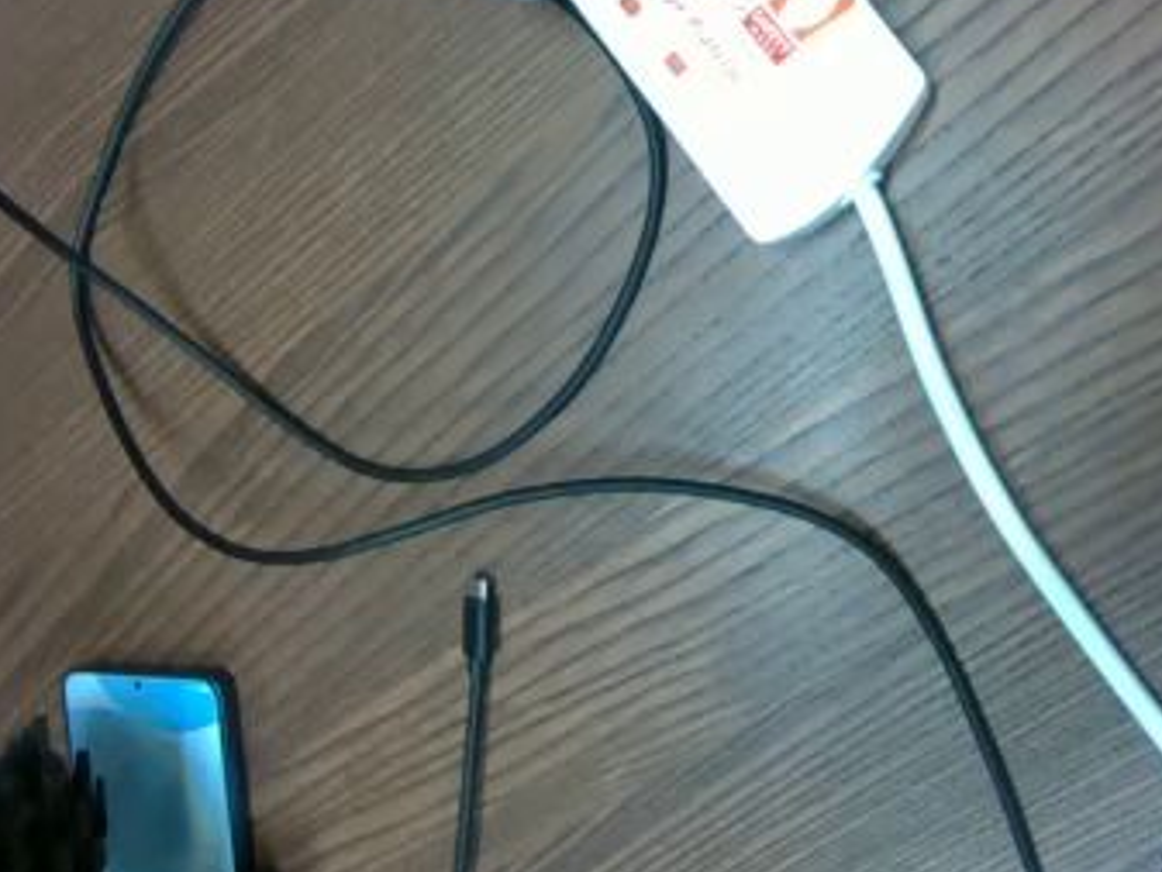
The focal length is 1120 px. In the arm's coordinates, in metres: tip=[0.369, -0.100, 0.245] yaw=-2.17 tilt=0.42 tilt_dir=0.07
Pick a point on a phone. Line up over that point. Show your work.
Phone: pixel (149, 718)
Where the gripper would land: (895, 437)
Gap right in the image ≈ -0.269 m
Gap up in the image ≈ -0.116 m
Image right, in the arm's axes = (cos(yaw), sin(yaw)) = (cos(-2.17), sin(-2.17)) = (-0.564, -0.826)
Image up, in the arm's axes = (-sin(yaw), cos(yaw)) = (0.826, -0.564)
Move = gap right · image right + gap up · image up = -0.269 · (-0.564, -0.826) + (-0.116) · (0.826, -0.564) = (0.056, 0.288) m
New position = tip + move = (0.369, -0.100) + (0.056, 0.288) = (0.425, 0.188) m
Distance to move = √(0.056² + 0.288²) = 0.293 m
Lined up to begin with (within 0.02 m)? 0.293 ≥ 0.02, so no
